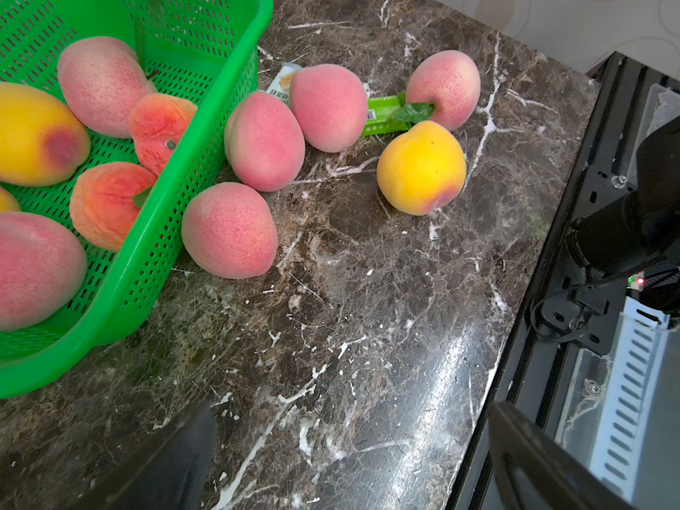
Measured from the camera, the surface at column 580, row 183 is 32 centimeters away.
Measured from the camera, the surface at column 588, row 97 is 38 centimeters away.
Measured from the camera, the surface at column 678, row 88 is 39 centimeters away.
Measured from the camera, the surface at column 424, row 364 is 26 centimeters away.
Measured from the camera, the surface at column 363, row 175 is 32 centimeters away.
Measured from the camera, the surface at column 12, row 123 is 24 centimeters away.
